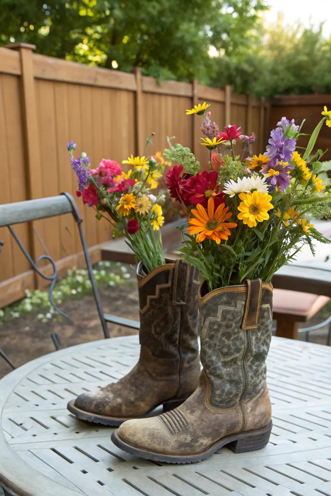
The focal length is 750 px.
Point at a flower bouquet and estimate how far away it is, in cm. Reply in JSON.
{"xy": [125, 201], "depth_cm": 141.5}
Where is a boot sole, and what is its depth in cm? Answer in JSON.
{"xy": [229, 441], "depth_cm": 136.4}
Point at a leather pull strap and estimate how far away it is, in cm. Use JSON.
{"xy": [252, 304], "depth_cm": 132.8}
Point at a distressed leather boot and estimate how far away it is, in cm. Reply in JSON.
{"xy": [218, 385], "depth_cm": 135.9}
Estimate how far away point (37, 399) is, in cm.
157.7
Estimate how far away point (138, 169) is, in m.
1.476
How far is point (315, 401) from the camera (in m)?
1.572
